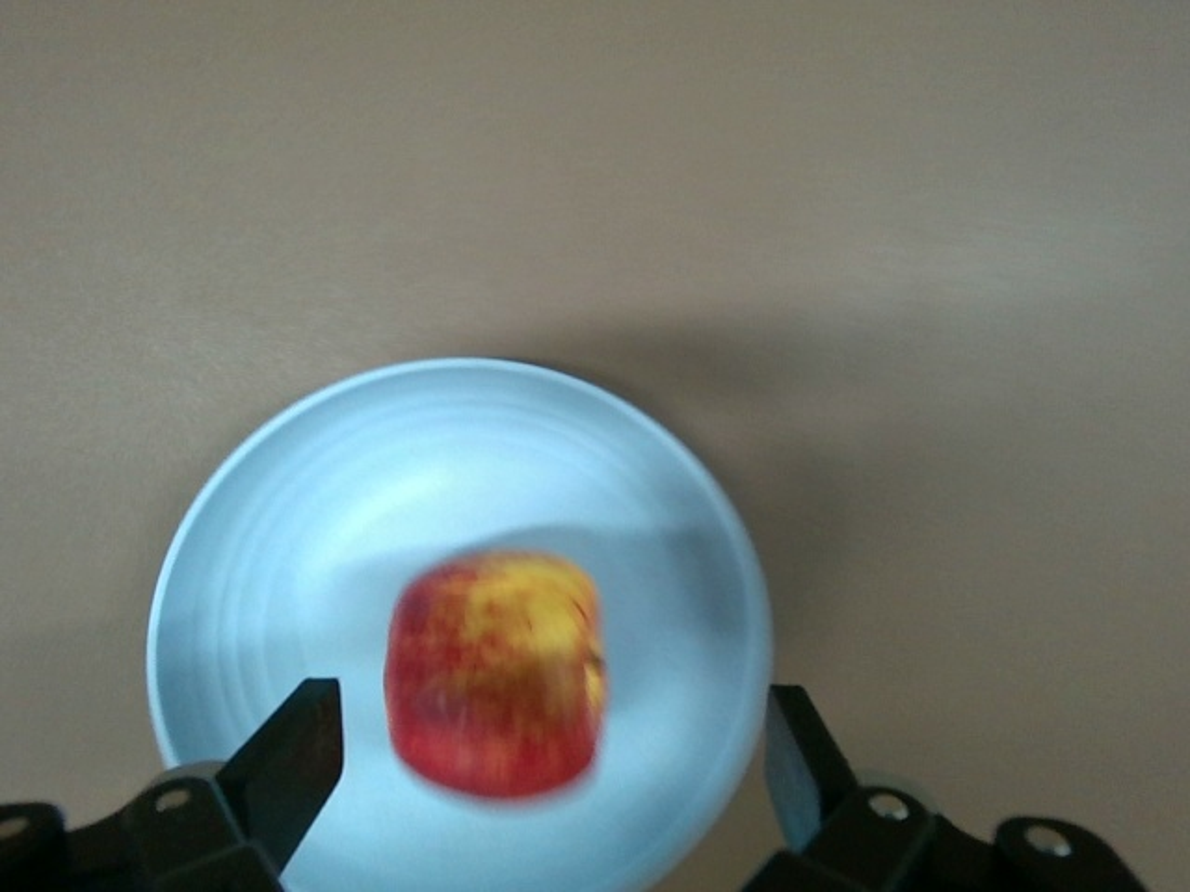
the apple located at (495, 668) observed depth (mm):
212
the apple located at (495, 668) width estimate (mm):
70
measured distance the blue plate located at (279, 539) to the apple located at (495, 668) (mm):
88
